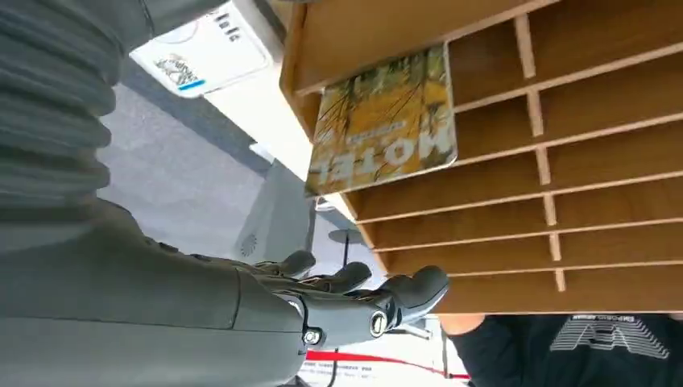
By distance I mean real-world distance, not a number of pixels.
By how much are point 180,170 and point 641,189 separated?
2106 mm

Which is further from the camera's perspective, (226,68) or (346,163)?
(226,68)

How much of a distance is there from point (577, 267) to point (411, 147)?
12.7 centimetres

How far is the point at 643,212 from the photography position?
0.15 m

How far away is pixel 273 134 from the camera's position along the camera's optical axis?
299 mm

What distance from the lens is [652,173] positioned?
13.4 cm

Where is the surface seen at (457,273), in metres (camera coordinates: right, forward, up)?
(0.067, 0.203, -0.045)

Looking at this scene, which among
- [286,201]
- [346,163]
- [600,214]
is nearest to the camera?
[346,163]

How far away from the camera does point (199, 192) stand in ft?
7.27

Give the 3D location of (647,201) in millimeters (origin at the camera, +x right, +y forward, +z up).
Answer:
(133, 150, -3)

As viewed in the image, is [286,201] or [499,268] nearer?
[499,268]

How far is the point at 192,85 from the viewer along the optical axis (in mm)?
215

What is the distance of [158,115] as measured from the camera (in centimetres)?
153.0

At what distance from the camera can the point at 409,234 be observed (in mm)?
203

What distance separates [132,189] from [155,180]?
0.28m

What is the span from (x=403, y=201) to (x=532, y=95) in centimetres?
7.9

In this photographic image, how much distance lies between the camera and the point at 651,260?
15.9 cm

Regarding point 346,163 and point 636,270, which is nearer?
point 346,163

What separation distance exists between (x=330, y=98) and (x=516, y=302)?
6.35 inches

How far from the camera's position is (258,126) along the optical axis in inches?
11.48

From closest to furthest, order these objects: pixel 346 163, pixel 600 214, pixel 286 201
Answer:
1. pixel 346 163
2. pixel 600 214
3. pixel 286 201

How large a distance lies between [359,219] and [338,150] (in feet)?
0.25

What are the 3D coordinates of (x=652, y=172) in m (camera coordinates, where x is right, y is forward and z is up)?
(0.120, 0.134, 0.009)
